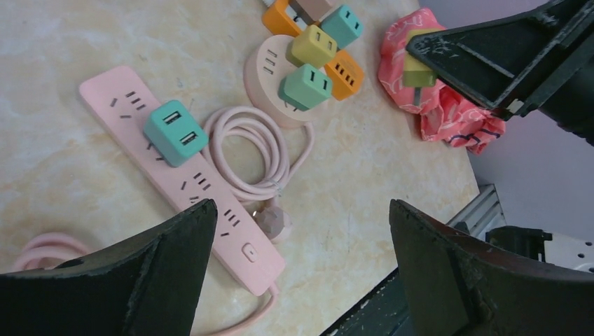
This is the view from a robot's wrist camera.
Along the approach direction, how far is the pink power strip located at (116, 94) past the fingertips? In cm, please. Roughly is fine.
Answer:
Approximately 11 cm.
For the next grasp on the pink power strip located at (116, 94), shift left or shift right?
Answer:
Left.
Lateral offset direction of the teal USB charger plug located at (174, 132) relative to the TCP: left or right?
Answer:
Left.
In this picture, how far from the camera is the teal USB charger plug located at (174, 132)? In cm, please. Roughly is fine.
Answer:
Approximately 21 cm.
